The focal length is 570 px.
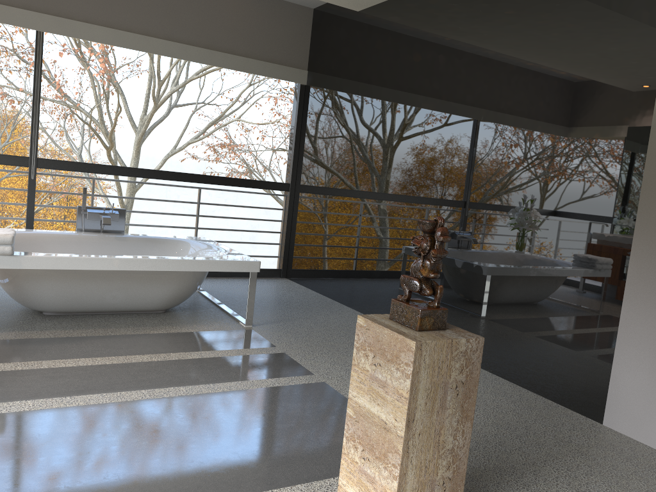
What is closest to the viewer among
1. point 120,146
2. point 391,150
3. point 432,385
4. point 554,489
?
point 432,385

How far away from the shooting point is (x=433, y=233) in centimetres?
190

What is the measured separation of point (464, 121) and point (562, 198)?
1038 millimetres

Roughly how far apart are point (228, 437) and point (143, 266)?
5.66 feet

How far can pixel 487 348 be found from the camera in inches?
151

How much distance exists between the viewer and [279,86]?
8472mm

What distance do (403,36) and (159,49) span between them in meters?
2.36

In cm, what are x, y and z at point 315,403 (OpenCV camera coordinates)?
(-7, 85, 296)

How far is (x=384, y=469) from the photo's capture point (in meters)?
1.82

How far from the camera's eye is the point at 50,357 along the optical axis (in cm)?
321

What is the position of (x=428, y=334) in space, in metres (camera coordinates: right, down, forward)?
(0.32, 0.30, 1.83)

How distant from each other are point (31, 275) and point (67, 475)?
2062 mm

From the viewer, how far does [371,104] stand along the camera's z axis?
5148mm

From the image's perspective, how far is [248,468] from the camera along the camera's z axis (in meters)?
2.23

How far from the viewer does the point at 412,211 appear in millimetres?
4576

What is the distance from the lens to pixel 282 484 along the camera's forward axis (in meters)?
2.14

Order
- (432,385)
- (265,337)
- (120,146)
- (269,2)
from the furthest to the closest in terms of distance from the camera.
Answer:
1. (120,146)
2. (269,2)
3. (265,337)
4. (432,385)

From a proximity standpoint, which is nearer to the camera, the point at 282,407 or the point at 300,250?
the point at 282,407

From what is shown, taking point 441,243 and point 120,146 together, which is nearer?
point 441,243

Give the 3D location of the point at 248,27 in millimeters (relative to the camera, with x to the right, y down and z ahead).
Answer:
(-819, -2198, 5877)

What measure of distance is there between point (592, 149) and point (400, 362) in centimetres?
211

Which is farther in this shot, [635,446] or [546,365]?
[546,365]

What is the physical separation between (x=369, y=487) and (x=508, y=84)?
9.32 feet
